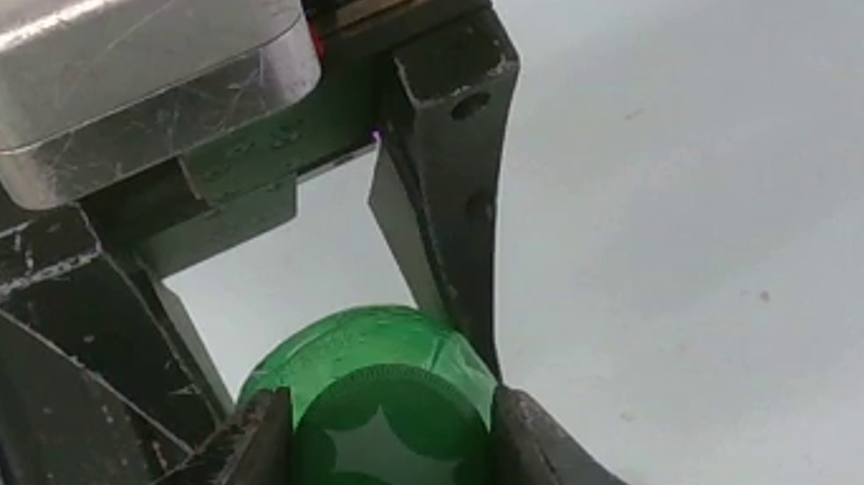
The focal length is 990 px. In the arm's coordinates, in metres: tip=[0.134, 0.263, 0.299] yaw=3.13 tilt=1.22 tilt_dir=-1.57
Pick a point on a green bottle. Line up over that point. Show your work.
Green bottle: pixel (390, 387)
Going straight down, the gripper lands at: (389, 411)
Offset right in the image: about 0.001 m
Offset up in the image: about 0.001 m
Image right, in the arm's axes = (cos(yaw), sin(yaw)) = (cos(3.13), sin(3.13)) = (-1.000, 0.012)
Image up, in the arm's axes = (-sin(yaw), cos(yaw)) = (-0.012, -1.000)
Move = offset right * image right + offset up * image up = 0.001 * (-1.000, 0.012) + 0.001 * (-0.012, -1.000) = (-0.001, -0.001) m
New position = tip + move = (0.134, 0.263) + (-0.001, -0.001) = (0.133, 0.262) m
Distance to move = sqrt((-0.001)^2 + (-0.001)^2) = 0.001 m
Lined up before the move (within 0.02 m)? 0.001 < 0.02, so yes
